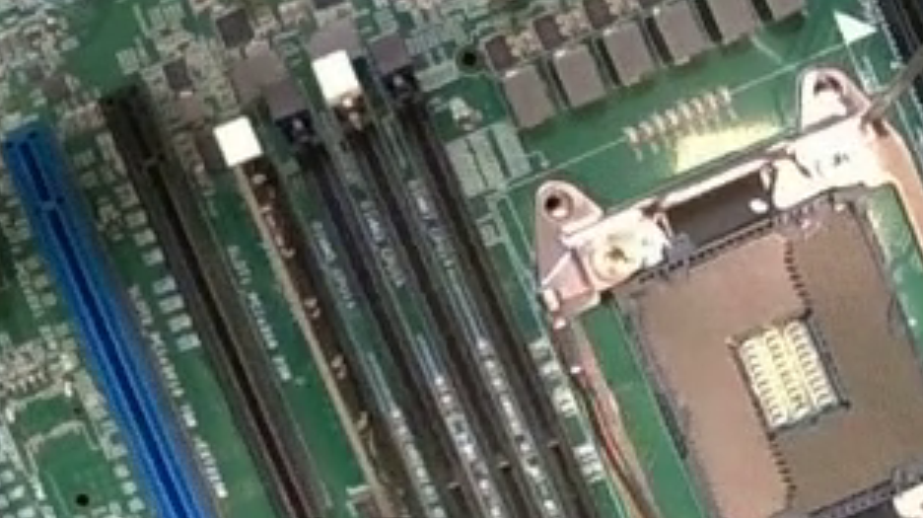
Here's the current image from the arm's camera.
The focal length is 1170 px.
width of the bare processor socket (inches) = 1.9
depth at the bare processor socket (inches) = 8.9
